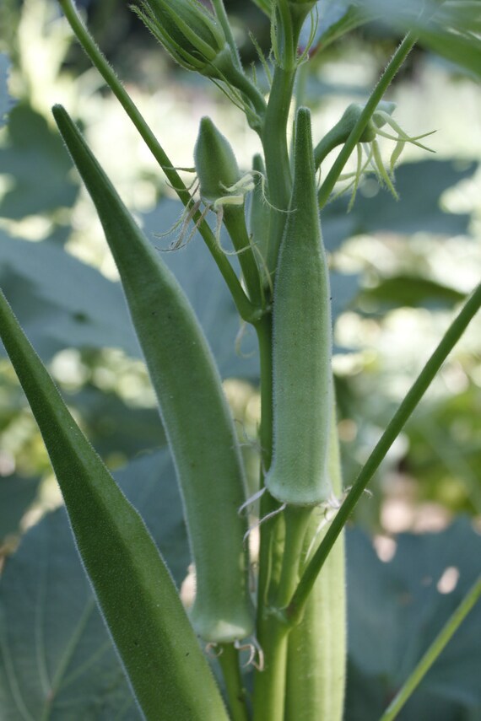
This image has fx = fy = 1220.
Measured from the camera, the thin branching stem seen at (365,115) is 0.347 meters away.
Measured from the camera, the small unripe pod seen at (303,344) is 0.360 meters away.
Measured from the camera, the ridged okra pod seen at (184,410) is 0.388 meters away.
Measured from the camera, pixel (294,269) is 0.359 meters away.
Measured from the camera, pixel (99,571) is 0.372 meters away.
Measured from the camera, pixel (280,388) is 0.362 meters away.
